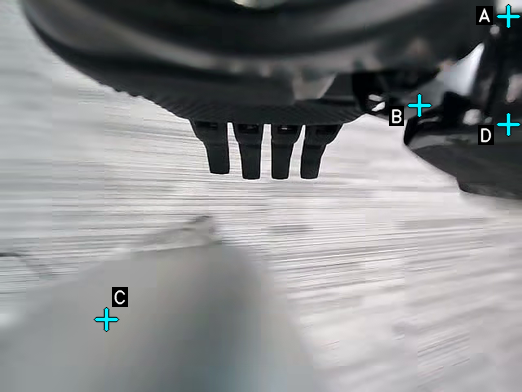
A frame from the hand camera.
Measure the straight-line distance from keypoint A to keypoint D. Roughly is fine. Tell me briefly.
Keypoint A and keypoint D sit about 4 centimetres from each other.
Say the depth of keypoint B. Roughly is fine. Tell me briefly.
The range from the camera to keypoint B is 9 centimetres.
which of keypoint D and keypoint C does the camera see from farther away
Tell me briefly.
Depth comparison of keypoint D and keypoint C: the farther is keypoint C.
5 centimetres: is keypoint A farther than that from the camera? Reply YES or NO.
YES
